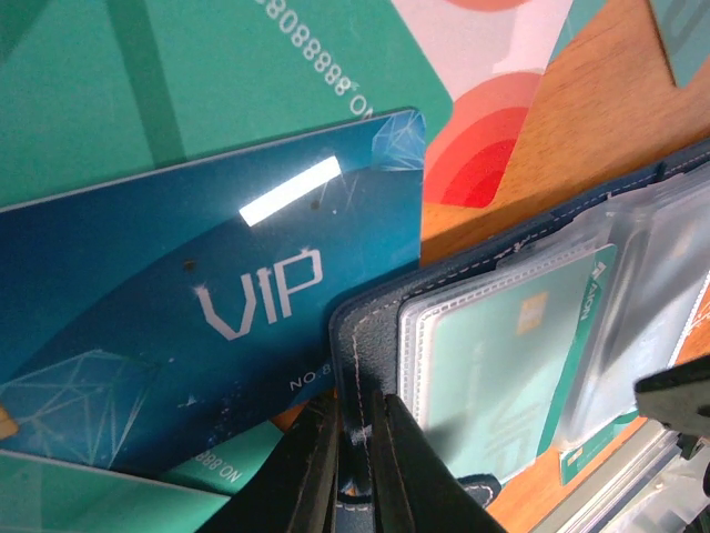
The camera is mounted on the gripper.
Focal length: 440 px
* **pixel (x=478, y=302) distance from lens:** 89 mm
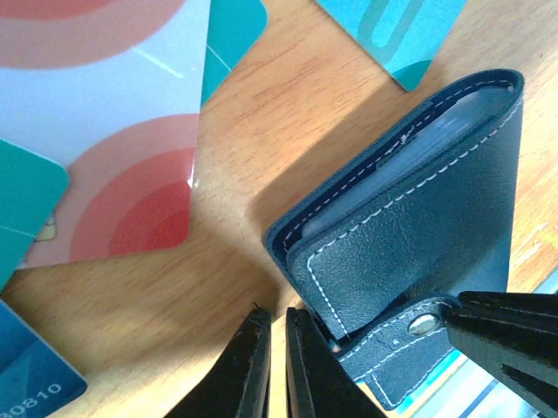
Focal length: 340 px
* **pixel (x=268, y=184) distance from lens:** 76 mm
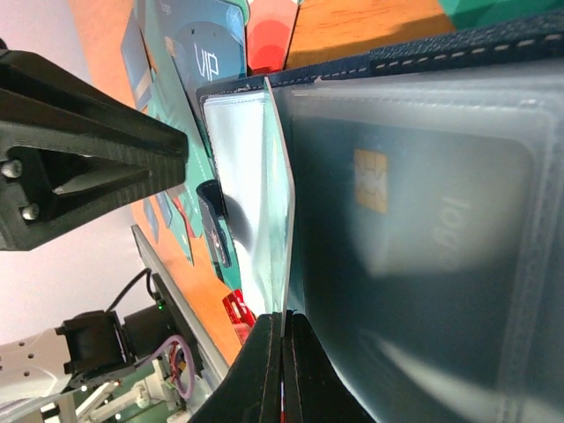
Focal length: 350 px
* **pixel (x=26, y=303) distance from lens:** 683 mm
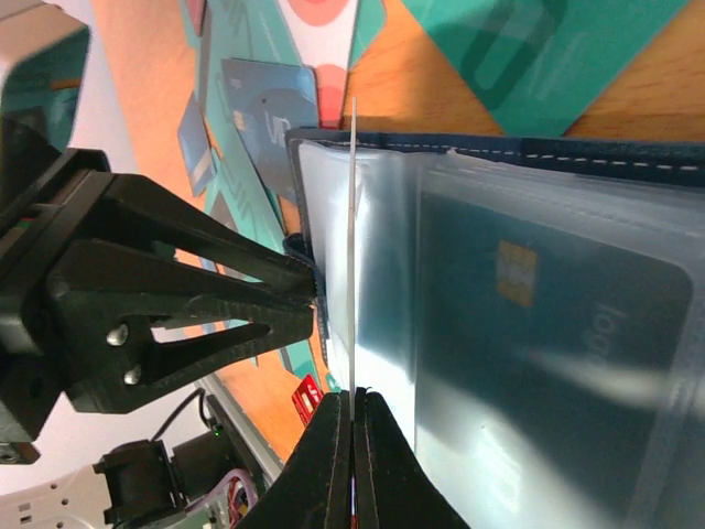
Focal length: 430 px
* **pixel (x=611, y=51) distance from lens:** 65 mm
